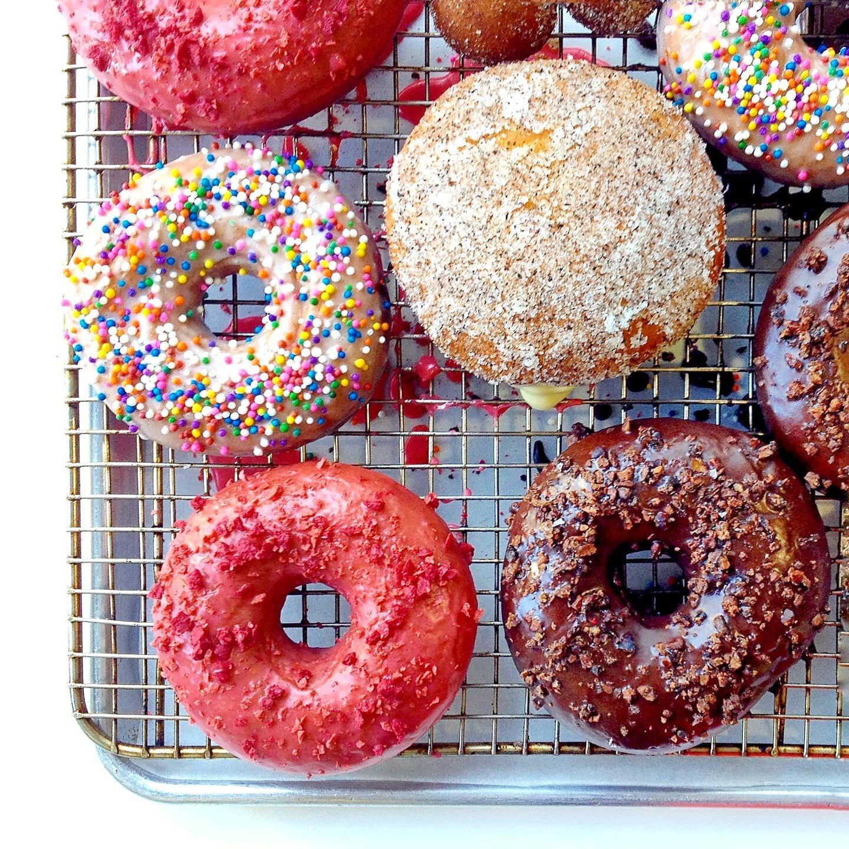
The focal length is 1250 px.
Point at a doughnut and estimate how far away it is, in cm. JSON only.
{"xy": [553, 225], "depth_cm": 33.6}
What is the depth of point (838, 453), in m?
0.349
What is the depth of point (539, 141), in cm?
33.8
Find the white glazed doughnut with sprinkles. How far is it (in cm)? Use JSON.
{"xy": [193, 257], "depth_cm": 36.2}
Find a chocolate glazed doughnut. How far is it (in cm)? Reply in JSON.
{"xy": [716, 556], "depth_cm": 34.9}
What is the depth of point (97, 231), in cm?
36.0
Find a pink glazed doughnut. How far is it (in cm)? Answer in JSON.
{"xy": [298, 677], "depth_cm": 35.6}
